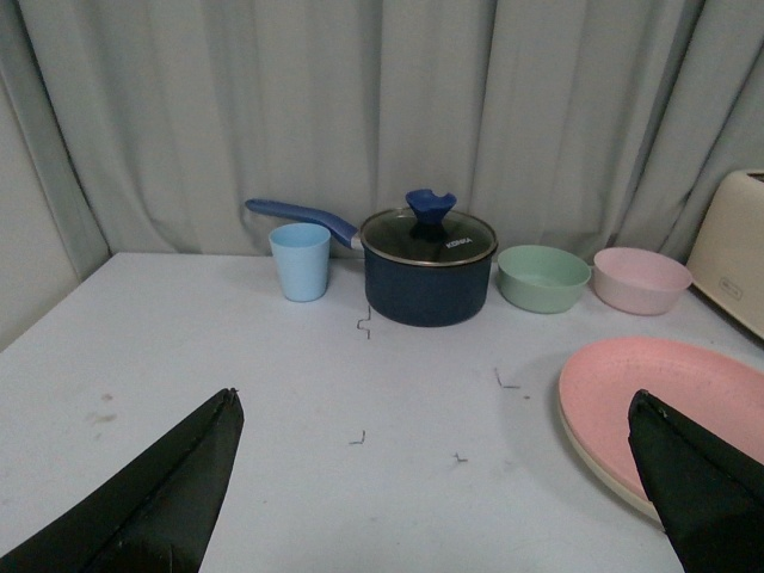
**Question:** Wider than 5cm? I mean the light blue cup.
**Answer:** Yes

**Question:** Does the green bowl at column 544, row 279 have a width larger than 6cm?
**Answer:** Yes

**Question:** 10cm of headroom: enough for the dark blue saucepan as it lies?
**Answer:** No

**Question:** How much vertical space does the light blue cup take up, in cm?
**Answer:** I'd say 8.5cm.

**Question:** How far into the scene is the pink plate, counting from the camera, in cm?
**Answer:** Maybe 46.8cm.

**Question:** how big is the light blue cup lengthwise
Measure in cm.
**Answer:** Roughly 10.1cm at its longest.

